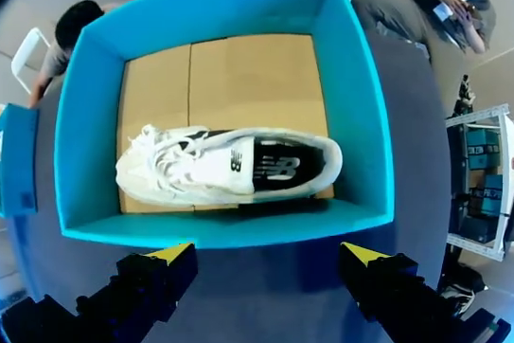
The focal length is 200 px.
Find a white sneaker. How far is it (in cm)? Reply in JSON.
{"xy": [217, 169], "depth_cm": 18.7}
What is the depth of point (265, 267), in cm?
28.8
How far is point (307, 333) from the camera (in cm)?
29.1
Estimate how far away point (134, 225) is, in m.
0.188
